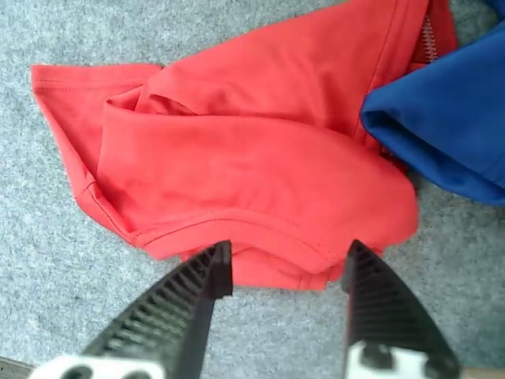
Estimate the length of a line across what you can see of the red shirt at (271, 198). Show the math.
Physical span ≈ 17.0 cm
Endpoints: (239, 37), (290, 288)
Apparent span = sqrt((290 - 239)^2 + (288 - 37)^2) = 256 px
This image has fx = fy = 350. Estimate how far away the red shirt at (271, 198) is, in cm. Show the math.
Depth = focal length * physical span / apparent span = 350 * 17.0 / 256 = 23.2 cm
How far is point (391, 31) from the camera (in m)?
0.206
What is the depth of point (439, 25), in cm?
20.8
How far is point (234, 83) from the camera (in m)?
0.230
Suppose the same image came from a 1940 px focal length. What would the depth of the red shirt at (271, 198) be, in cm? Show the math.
Depth = focal length * physical span / apparent span = 1940 * 17.0 / 256 = 128.8 cm
